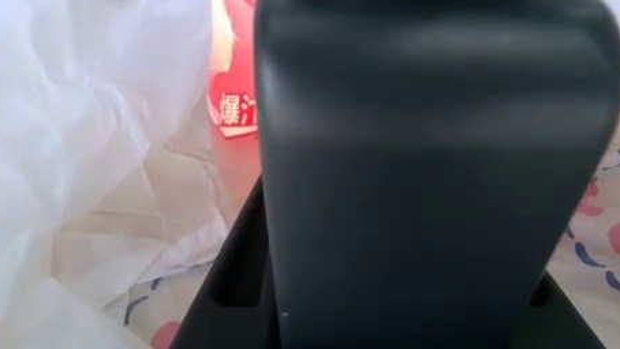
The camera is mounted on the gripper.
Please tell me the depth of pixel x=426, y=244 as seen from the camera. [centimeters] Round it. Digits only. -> 6
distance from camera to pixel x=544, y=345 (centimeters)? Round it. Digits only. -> 7
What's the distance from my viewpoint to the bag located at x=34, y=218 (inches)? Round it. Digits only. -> 5
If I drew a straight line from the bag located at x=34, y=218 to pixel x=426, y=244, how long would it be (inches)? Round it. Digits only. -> 5
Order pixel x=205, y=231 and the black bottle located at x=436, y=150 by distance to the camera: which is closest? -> black bottle located at x=436, y=150
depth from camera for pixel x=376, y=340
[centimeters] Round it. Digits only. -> 7
